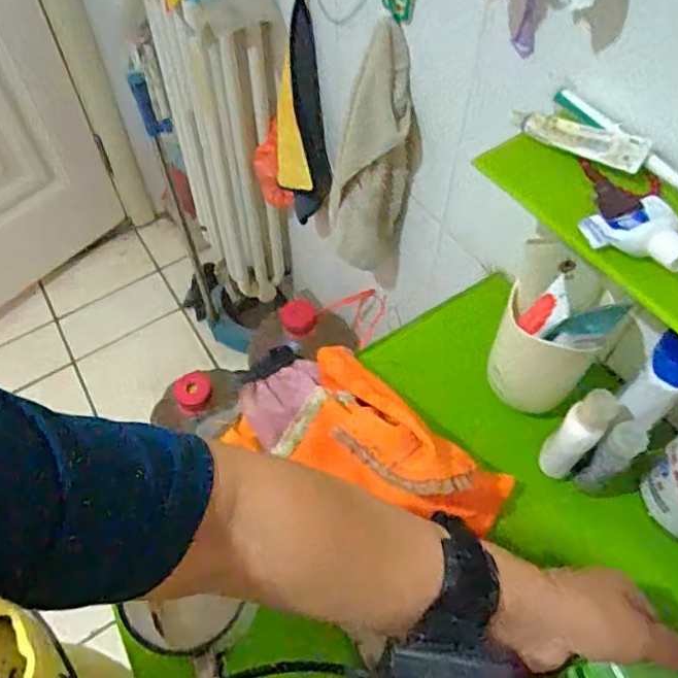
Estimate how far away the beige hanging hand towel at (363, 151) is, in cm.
77.2
